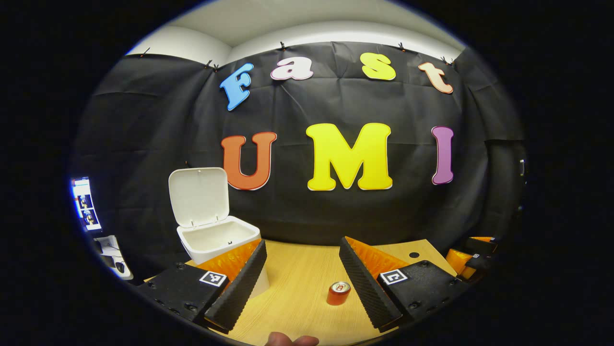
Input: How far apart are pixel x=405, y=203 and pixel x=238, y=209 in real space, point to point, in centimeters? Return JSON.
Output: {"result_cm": 77.3}
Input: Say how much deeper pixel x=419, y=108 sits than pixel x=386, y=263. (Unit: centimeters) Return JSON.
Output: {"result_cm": 40.5}
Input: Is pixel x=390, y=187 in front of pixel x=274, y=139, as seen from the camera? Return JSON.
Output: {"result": true}
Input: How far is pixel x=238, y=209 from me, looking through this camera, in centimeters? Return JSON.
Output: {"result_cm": 69.2}
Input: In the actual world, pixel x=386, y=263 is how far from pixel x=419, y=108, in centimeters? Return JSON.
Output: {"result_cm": 75.5}
